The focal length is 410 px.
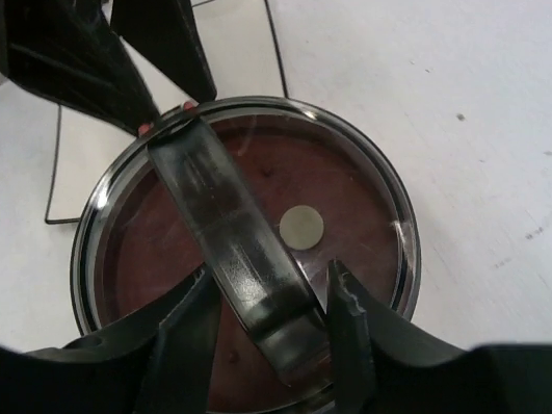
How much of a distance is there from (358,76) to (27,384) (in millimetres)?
375

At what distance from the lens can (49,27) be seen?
194 millimetres

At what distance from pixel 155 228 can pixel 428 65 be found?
302 mm

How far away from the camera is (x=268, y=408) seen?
0.467 feet

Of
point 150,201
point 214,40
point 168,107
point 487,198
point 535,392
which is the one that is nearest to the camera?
point 535,392

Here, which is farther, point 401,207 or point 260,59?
point 260,59

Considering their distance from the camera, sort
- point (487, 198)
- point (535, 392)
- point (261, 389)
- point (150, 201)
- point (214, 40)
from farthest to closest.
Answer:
point (214, 40), point (487, 198), point (150, 201), point (261, 389), point (535, 392)

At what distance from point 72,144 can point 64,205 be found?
0.07m

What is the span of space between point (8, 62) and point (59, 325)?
0.21 meters

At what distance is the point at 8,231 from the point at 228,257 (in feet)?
1.07

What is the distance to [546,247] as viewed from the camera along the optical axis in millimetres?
288

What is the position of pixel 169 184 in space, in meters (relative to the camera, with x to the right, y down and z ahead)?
(-0.038, -0.008, 0.149)

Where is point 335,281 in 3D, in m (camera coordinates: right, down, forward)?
(0.018, 0.022, 0.120)

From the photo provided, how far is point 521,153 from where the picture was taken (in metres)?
0.32

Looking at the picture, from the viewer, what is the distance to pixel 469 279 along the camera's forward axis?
0.29 meters

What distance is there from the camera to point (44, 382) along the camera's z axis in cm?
4.3

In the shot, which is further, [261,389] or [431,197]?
[431,197]

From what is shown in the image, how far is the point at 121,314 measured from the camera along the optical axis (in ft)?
0.55

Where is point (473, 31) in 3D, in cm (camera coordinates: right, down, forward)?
(18.3, -16.2, 37.4)

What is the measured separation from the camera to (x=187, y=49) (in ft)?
0.79

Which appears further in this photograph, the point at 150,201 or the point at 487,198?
the point at 487,198

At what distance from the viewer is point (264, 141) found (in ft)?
0.60

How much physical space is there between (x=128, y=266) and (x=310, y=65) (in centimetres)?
28.3
